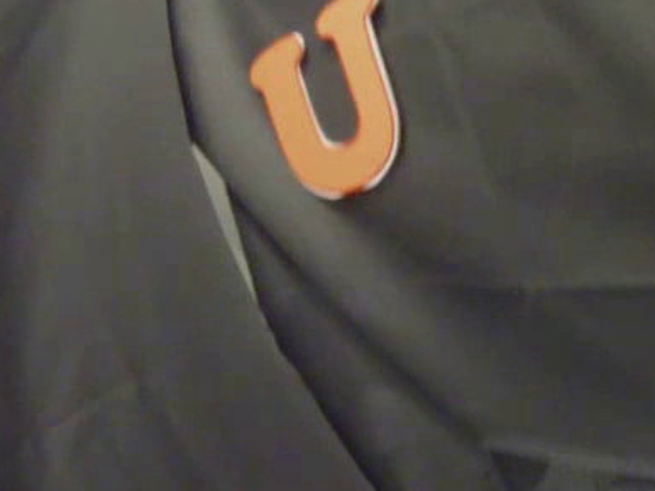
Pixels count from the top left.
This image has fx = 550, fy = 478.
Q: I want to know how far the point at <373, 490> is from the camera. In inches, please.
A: 40.7 in
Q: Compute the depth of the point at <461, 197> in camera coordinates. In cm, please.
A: 63.7 cm
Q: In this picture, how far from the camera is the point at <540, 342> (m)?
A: 0.634 m
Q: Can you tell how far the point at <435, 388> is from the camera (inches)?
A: 33.1 in
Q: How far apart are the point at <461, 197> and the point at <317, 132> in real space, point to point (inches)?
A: 11.0 in
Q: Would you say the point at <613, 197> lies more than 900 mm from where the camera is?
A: no
